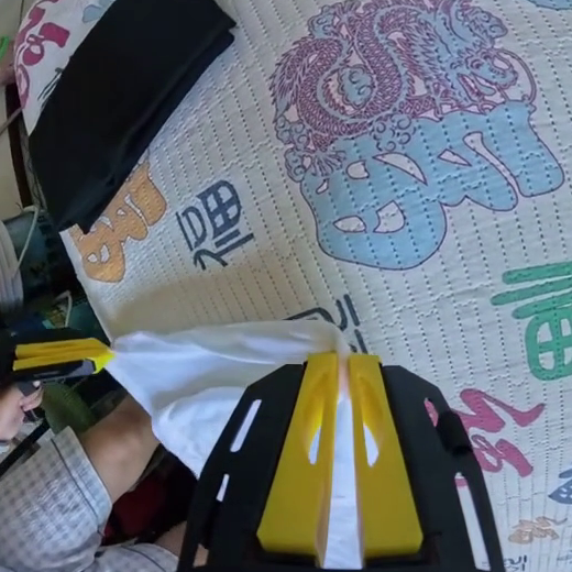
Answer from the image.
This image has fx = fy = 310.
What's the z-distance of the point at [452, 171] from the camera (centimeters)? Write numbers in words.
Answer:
seventeen centimetres
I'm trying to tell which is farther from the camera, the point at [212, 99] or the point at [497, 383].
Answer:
the point at [212, 99]
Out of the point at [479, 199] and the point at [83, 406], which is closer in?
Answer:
the point at [479, 199]
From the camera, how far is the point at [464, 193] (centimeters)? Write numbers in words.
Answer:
seventeen centimetres
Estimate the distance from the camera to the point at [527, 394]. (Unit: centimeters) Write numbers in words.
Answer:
eighteen centimetres
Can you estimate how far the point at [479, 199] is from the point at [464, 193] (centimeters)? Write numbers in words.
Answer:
one centimetre
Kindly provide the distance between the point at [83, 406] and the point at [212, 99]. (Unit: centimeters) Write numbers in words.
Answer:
sixty-six centimetres
